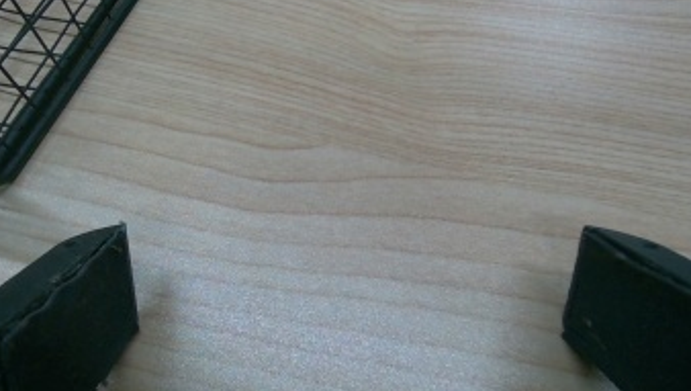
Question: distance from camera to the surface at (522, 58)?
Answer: Somewhere near 0.136 m.

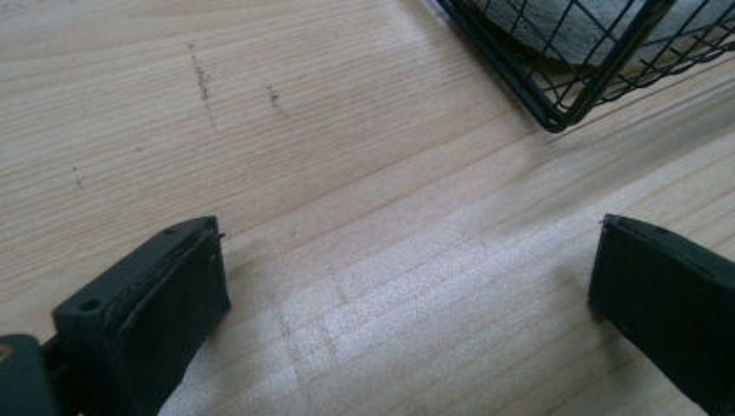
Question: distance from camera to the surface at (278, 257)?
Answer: Somewhere near 0.104 m.

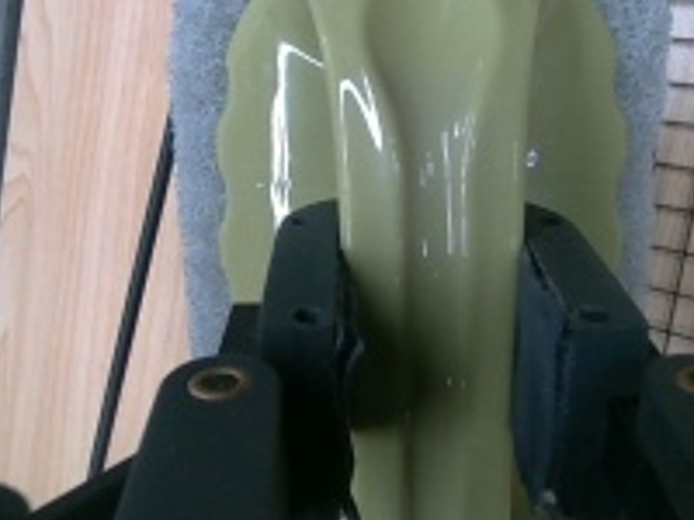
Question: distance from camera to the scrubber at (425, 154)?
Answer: Somewhere near 0.087 m.

